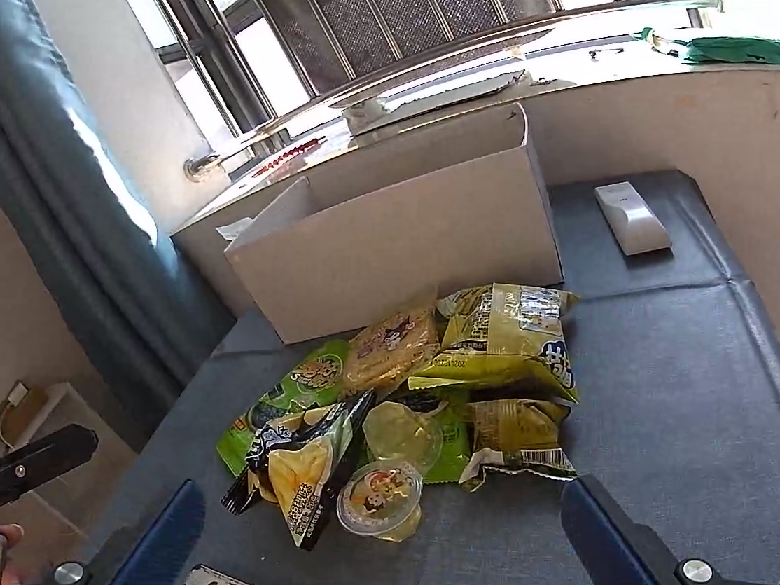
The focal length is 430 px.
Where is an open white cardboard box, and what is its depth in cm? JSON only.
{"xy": [407, 243], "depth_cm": 33.7}
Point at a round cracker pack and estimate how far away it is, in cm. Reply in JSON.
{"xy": [393, 342], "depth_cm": 29.7}
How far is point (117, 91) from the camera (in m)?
0.688
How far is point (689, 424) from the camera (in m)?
0.188
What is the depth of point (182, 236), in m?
0.776
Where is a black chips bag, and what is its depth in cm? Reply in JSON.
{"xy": [302, 469], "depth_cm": 22.3}
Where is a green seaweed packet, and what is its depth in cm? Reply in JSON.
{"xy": [310, 380], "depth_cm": 35.4}
